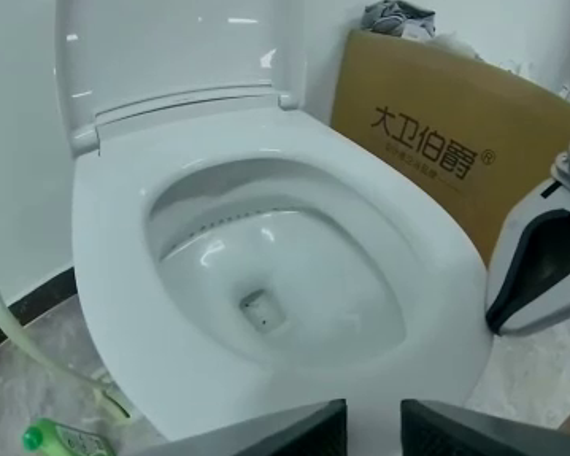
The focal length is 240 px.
the spot at (556, 115) depth = 0.268 meters
the spot at (500, 153) depth = 0.395 meters
the spot at (294, 220) depth = 0.441 meters
